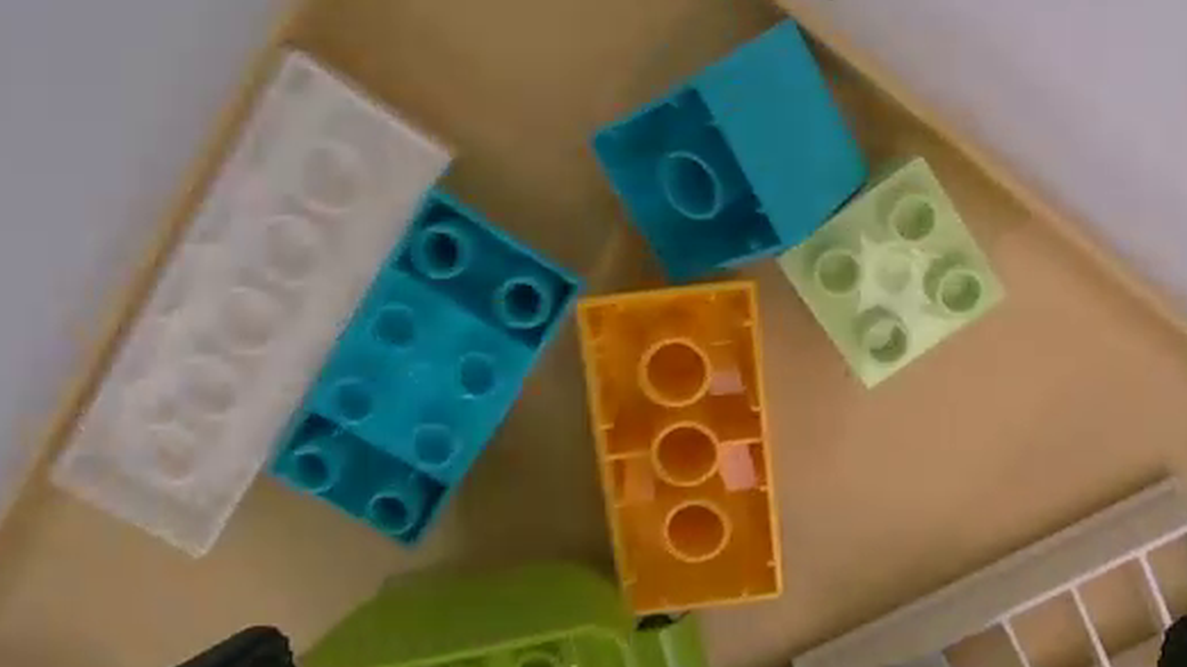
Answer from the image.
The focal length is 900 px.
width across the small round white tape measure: small round white tape measure not visible
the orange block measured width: 32 mm
